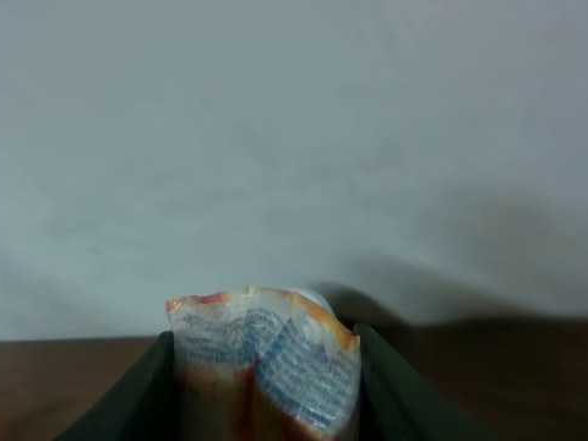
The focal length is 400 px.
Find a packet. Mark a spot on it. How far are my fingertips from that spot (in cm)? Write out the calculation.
Where the fingertips would meet: pixel (257, 364), depth ≈ 9.5 cm
Packet: pixel (266, 349), depth ≈ 7.7 cm
Ahead = object depth − fingertip depth = 7.7 − 9.5 = -1.8 cm
Right of the fingertips ≈ 0.2 cm
Down from the fingertips ≈ -1.0 cm
Distance = √(ahead² + right² + down²) = √((-1.8)² + 0.2² + (-1.0)²) = 2.1 cm
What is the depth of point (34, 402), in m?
0.394
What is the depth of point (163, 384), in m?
0.072
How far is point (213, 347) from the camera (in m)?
0.079
